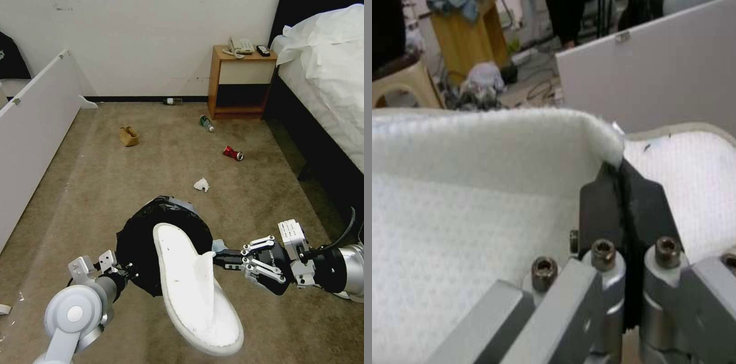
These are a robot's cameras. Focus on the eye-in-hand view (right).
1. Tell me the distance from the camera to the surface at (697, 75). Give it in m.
0.958m.
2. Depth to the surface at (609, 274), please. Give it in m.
0.089m.
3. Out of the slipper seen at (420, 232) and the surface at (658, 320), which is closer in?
The surface at (658, 320).
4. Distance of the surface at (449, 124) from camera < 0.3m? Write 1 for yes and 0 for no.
1
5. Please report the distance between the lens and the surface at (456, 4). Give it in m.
2.349m.
